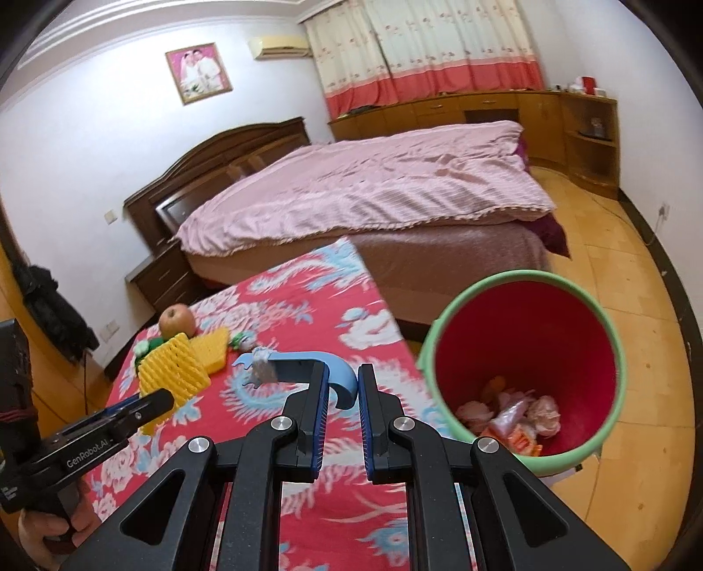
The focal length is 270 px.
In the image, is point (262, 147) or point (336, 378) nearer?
point (336, 378)

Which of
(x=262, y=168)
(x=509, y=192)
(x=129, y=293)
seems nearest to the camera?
(x=509, y=192)

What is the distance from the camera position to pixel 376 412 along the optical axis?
0.275 feet

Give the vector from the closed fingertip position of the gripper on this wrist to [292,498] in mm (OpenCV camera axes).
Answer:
(-45, 129, 51)

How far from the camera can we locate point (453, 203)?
619 mm

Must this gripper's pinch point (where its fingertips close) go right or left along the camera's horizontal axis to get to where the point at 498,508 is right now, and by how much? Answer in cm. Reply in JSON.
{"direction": "right", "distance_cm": 3.4}

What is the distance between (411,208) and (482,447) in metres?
0.71

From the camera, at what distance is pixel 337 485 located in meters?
0.18

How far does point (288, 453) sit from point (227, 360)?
0.32m

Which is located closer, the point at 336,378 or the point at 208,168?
the point at 336,378

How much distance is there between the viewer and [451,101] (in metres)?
2.08

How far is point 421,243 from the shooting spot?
669 millimetres

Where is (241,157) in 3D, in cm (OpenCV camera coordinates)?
(-93.9, -130.6, 209.4)

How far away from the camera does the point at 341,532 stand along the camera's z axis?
0.484ft

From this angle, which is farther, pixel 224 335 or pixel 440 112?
pixel 440 112

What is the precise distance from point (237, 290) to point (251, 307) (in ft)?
0.31

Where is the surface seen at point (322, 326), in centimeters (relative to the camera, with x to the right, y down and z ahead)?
(-2.9, 3.2, 34.2)

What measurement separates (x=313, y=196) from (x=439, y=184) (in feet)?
1.84

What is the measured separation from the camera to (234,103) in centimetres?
194.9

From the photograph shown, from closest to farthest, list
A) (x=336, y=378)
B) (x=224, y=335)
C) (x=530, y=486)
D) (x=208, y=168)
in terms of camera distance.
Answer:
(x=530, y=486) < (x=336, y=378) < (x=224, y=335) < (x=208, y=168)

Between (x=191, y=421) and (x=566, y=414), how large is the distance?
536 mm

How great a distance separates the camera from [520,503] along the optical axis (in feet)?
0.15

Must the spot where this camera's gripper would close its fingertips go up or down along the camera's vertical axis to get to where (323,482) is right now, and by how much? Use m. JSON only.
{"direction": "down", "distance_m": 0.112}

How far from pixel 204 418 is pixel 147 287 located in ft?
5.25

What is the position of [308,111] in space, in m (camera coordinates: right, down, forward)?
(-0.443, -2.286, 2.691)

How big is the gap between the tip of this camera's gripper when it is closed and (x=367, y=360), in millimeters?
149

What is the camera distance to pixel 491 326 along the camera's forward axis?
34.3cm
